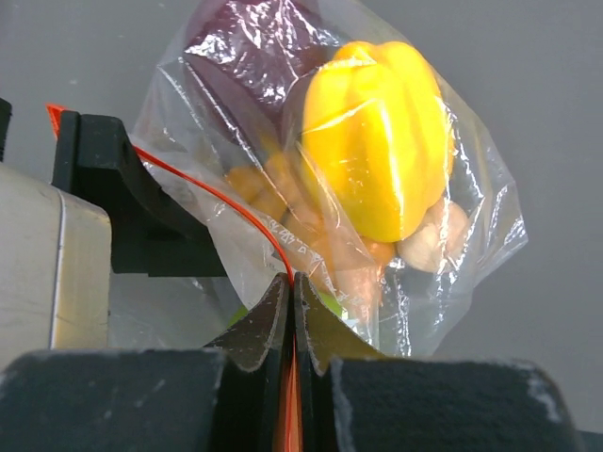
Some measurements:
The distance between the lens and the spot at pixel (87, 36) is 246 millimetres.
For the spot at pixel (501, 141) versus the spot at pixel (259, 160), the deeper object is the spot at pixel (501, 141).
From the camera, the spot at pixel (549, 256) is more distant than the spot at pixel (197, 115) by 42 millimetres.
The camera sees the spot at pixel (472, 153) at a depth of 232 millimetres.
